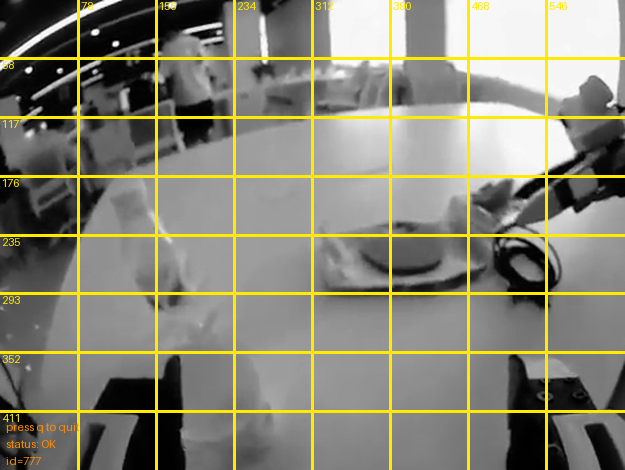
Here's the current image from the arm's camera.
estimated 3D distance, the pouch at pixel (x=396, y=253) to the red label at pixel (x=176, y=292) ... 25.5 centimeters.
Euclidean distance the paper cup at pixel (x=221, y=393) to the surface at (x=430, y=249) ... 29.1 centimeters.
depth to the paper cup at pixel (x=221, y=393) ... 15.7 centimeters.
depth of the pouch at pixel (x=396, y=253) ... 34.0 centimeters.
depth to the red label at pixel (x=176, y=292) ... 22.9 centimeters.
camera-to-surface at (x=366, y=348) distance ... 25.0 centimeters.
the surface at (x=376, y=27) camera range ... 295.5 centimeters.
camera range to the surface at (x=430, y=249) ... 33.8 centimeters.
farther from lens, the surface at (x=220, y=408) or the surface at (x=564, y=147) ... The surface at (x=564, y=147).
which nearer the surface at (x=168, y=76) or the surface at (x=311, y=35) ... The surface at (x=168, y=76).
